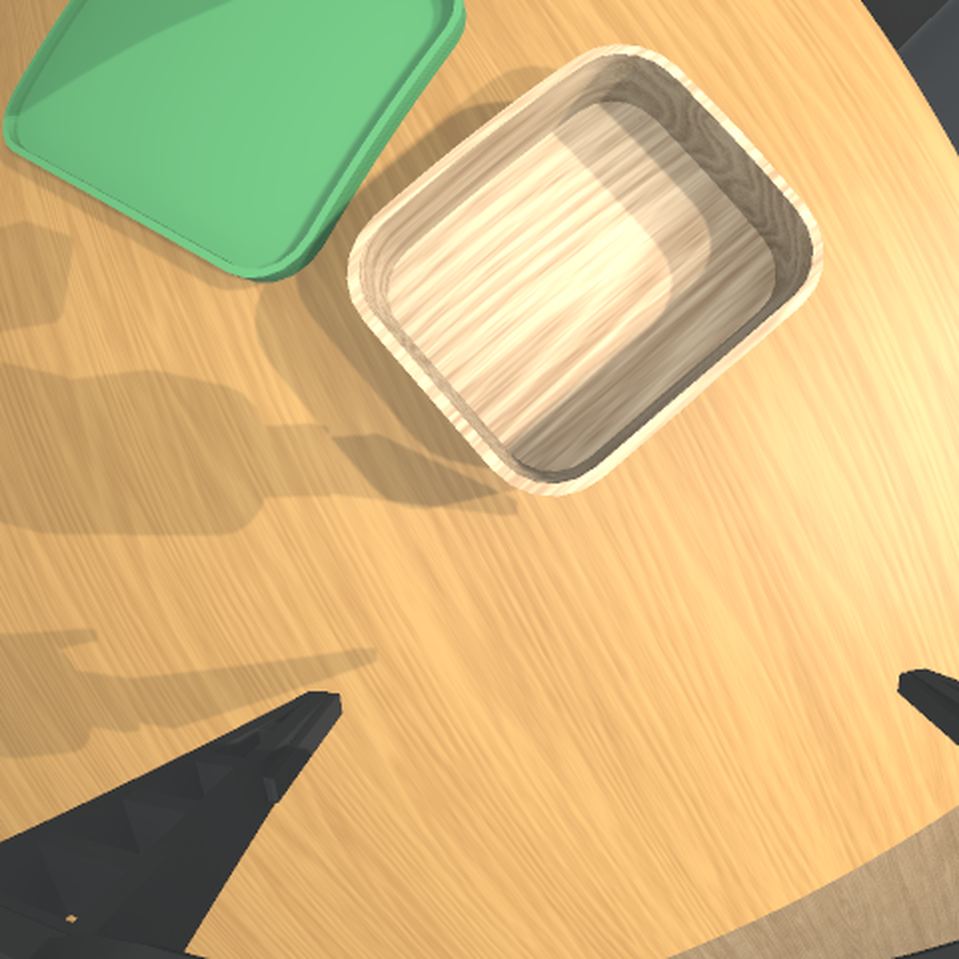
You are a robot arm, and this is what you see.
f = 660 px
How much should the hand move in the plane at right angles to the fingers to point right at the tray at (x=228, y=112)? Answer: left by 12.9 cm and up by 15.8 cm
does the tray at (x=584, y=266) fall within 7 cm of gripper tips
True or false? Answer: false
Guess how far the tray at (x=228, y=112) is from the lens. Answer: 18.9 cm
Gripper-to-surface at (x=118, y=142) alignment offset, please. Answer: left by 17.9 cm and up by 15.6 cm
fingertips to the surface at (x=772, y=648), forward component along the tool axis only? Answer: 10.7 cm
